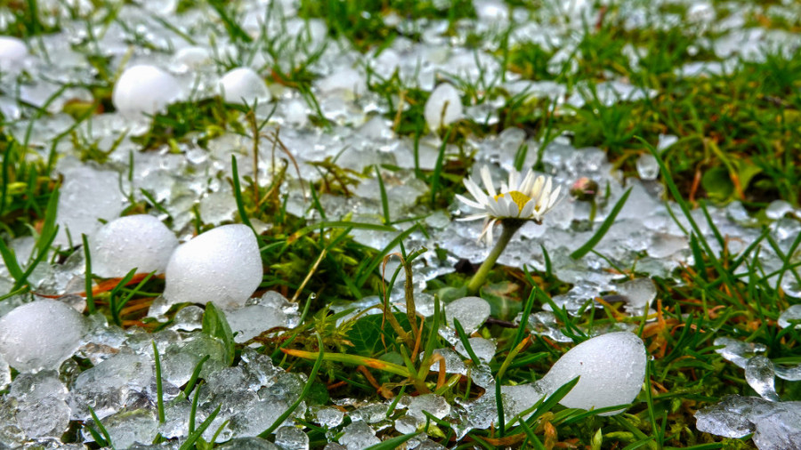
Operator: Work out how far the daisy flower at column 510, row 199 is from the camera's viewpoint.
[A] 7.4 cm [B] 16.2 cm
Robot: [B] 16.2 cm
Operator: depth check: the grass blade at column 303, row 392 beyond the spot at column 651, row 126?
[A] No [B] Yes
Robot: [A] No
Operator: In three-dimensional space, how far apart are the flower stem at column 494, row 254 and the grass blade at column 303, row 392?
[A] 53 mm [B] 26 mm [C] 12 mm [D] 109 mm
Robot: [A] 53 mm
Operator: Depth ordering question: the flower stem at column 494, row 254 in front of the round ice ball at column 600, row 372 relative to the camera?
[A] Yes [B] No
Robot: [B] No
